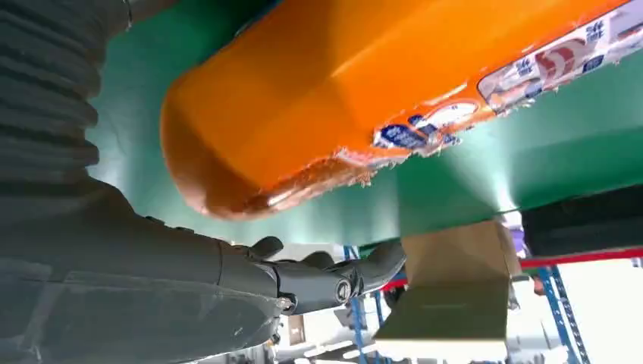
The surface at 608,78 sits nine inches from the camera.
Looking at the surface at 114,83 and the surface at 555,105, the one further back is the surface at 555,105.
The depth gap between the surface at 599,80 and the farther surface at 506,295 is thirteen inches.
